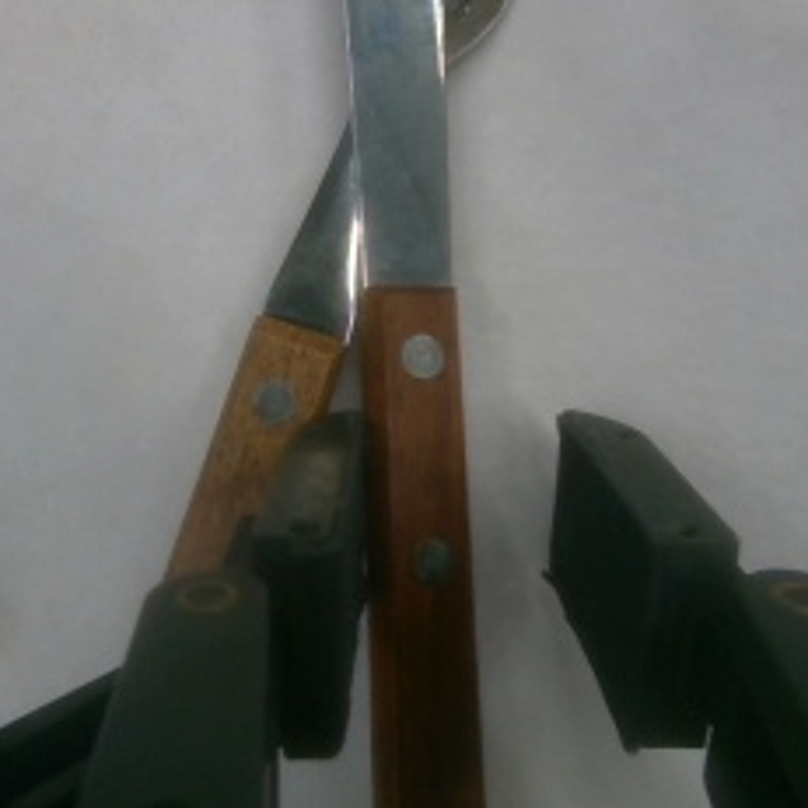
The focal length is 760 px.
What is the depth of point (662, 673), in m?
0.073
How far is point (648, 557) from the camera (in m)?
0.072
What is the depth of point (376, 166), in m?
0.090
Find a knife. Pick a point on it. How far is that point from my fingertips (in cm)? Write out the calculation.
Where the fingertips would meet: pixel (450, 478), depth ≈ 11.2 cm
Knife: pixel (424, 676), depth ≈ 8.5 cm
Ahead = object depth - fingertip depth = 8.5 - 11.2 = -2.7 cm
Right of the fingertips ≈ -0.5 cm
Down from the fingertips ≈ 2.0 cm
Distance = √(ahead² + right² + down²) = √((-2.7)² + (-0.5)² + 2.0²) = 3.4 cm
